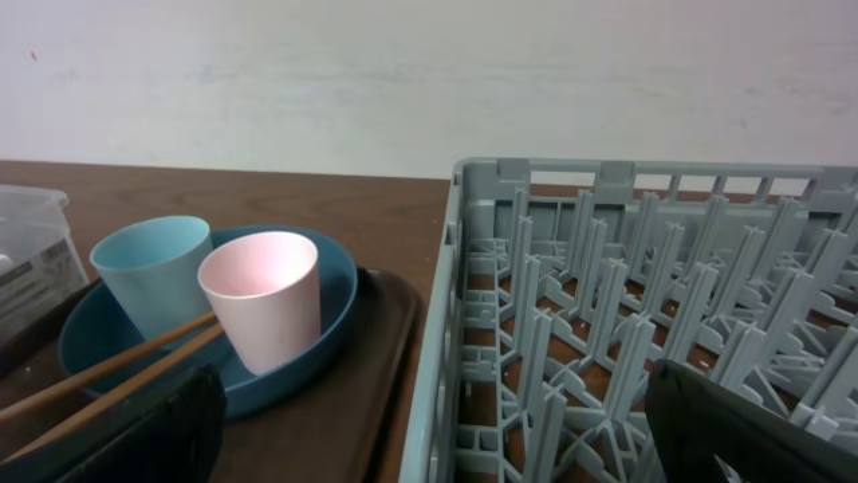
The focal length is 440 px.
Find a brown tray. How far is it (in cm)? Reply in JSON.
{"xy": [304, 442], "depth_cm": 26.9}
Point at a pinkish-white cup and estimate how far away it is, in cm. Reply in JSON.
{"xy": [258, 275], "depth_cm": 31.5}
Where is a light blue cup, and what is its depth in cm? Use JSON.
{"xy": [158, 282], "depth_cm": 28.5}
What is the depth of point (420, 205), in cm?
54.5
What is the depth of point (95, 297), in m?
0.321
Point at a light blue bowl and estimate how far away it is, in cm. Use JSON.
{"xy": [99, 330], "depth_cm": 31.3}
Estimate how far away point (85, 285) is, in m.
0.391
